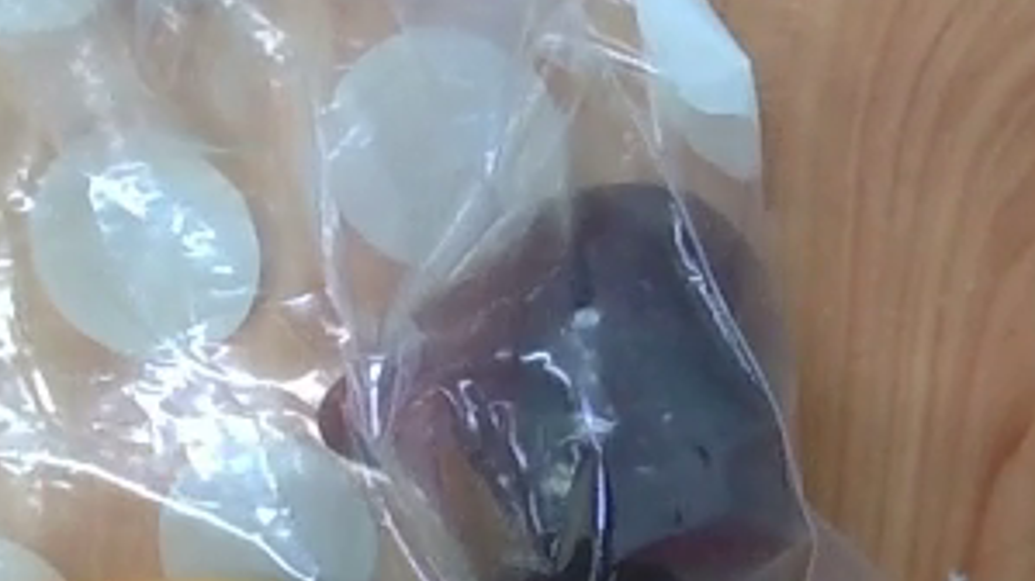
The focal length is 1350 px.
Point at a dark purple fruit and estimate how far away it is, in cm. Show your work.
Pixel: (576, 399)
Edge pixels: (461, 538), (769, 303)
Apparent size = sqrt((769 - 461)^2 + (538 - 303)^2) = 387 px
True size: about 4.2 cm
Depth = focal length * true size / apparent size = 1350 * 4.2 / 387 = 14.7 cm
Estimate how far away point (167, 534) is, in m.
0.181
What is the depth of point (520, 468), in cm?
13.9
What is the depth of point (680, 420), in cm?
13.7
